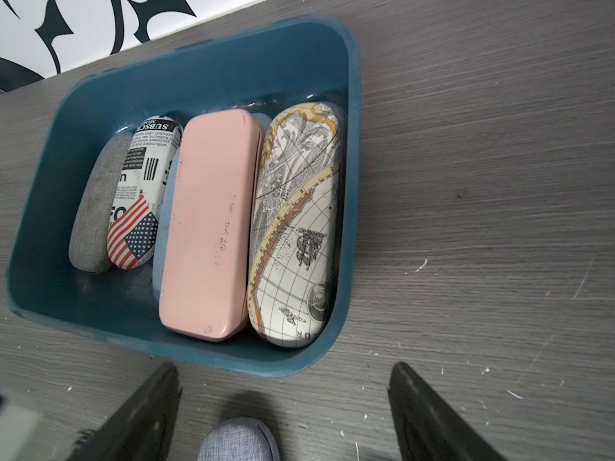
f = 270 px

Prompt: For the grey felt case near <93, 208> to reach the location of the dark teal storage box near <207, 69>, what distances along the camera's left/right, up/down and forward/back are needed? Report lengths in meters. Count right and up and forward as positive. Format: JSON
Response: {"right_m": 0.136, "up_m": 0.127, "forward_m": -0.033}

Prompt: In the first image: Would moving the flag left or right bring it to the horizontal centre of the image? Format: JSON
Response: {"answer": "right"}

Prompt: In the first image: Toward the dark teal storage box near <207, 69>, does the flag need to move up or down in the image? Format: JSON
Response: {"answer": "up"}

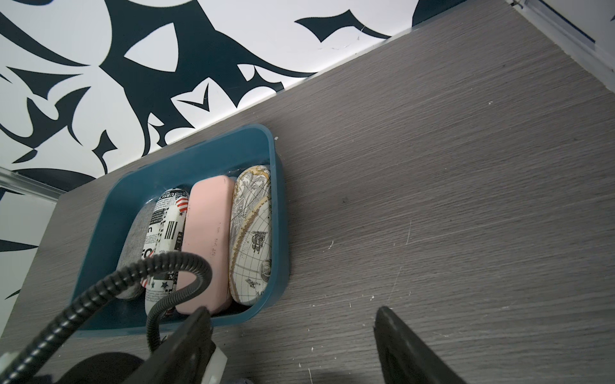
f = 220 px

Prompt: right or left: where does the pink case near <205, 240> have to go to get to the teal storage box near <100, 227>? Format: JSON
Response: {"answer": "left"}

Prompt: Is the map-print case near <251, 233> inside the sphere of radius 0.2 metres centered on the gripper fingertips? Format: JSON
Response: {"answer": true}

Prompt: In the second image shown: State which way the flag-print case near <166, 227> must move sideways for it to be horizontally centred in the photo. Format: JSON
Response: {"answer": "right"}

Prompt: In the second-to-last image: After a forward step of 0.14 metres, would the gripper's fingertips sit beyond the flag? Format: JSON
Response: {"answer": false}

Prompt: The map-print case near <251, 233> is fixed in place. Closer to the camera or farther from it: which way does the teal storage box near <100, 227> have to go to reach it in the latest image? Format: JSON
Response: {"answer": "closer"}

